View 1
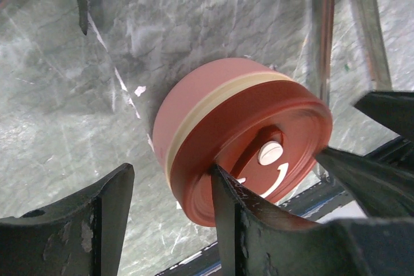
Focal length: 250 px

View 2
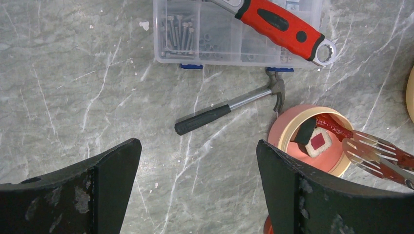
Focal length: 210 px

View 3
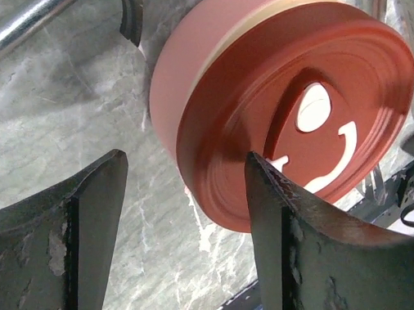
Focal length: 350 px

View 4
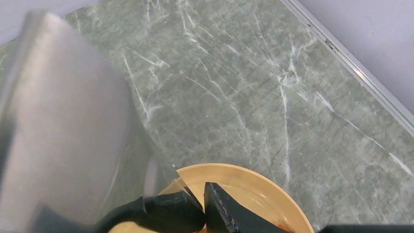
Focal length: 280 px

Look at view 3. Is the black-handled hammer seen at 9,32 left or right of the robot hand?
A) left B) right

A

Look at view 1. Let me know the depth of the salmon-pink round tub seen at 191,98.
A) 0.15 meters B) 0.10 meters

A

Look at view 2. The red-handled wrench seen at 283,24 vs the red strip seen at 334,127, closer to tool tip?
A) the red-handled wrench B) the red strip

A

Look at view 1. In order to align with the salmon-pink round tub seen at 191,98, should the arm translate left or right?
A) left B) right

B

